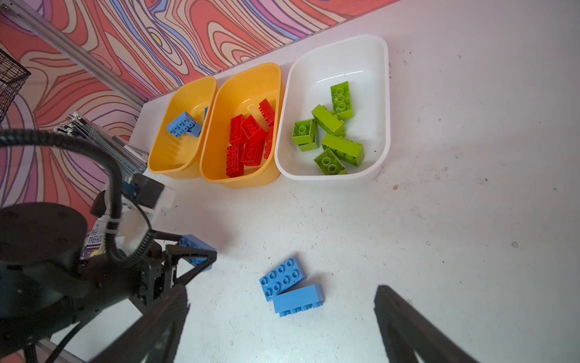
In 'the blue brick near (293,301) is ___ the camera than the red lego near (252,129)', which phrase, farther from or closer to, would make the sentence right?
closer to
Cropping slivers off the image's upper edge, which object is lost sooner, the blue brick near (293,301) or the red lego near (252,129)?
the red lego
